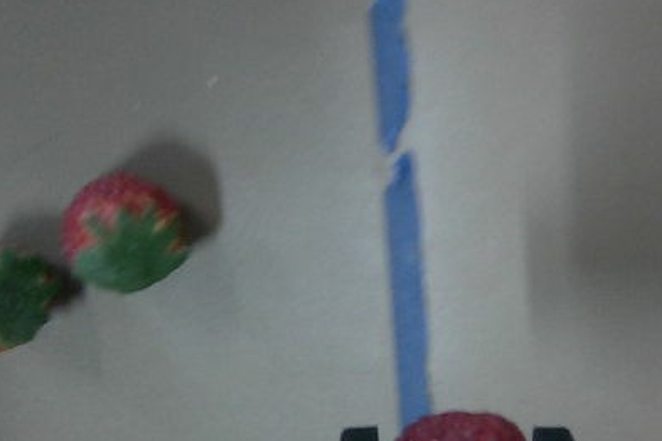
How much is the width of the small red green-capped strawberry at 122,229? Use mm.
approx. 31 millimetres
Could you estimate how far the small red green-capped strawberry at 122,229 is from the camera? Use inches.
approx. 7.9 inches
